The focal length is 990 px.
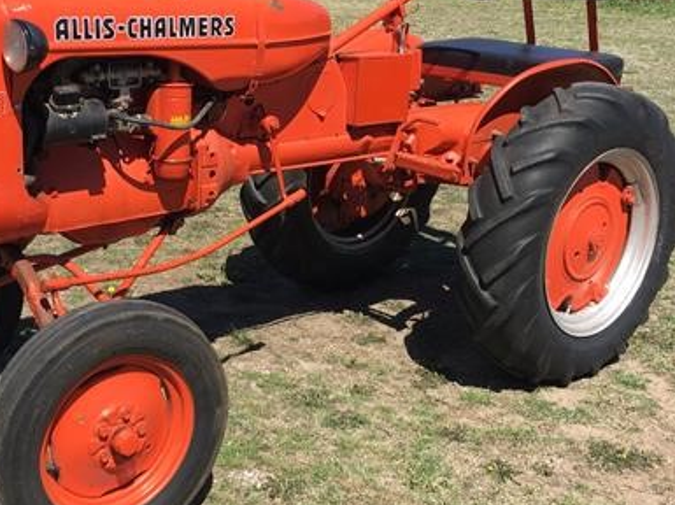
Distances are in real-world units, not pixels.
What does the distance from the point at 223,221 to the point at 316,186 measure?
1.42 metres

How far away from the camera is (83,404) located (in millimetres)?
2736

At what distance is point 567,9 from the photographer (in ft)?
60.7

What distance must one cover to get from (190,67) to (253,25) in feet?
0.95

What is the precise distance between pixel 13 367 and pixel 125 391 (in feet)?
1.15

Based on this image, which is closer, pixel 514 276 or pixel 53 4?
pixel 53 4

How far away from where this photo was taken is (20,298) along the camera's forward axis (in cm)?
375

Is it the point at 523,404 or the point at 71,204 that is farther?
the point at 523,404

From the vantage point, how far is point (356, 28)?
3.85m

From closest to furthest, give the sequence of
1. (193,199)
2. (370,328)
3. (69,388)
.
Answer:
(69,388)
(193,199)
(370,328)

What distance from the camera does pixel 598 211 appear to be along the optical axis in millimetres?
4044

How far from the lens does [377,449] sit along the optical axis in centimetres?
341

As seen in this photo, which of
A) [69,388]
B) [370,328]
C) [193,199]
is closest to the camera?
[69,388]

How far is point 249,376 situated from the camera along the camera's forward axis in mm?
3896

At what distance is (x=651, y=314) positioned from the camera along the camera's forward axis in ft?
15.3

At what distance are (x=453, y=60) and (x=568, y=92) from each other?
75cm

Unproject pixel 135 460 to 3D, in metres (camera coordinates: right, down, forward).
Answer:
(-0.59, 0.60, 2.86)

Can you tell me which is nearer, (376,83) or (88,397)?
(88,397)

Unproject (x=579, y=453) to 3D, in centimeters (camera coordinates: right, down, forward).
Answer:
(82, 68, 346)

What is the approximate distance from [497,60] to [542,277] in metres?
1.16

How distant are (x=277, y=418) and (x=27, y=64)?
1600mm

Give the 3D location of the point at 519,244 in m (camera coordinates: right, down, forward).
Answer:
(0.63, -0.03, 3.52)

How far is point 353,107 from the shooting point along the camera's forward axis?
390cm
